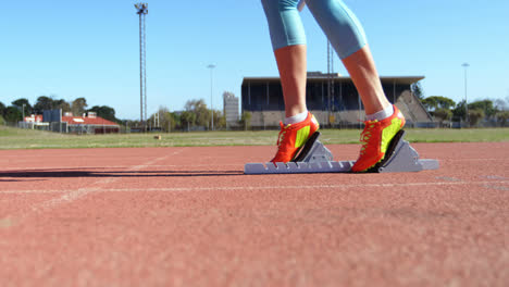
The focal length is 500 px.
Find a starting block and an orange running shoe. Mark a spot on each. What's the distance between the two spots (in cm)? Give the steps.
Starting block: at (326, 162), depth: about 176.1 cm
Orange running shoe: at (377, 140), depth: about 170.2 cm
Gap across the image: about 18.4 cm
Depth gap = 176.1 - 170.2 = 5.9 cm
Straight-line distance = sqrt(gap across the image^2 + depth gap^2) = sqrt(18.4^2 + 5.9^2) = 19.3 cm
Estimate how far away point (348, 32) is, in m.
1.71
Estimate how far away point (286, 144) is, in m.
1.85
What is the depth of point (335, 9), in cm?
172.2
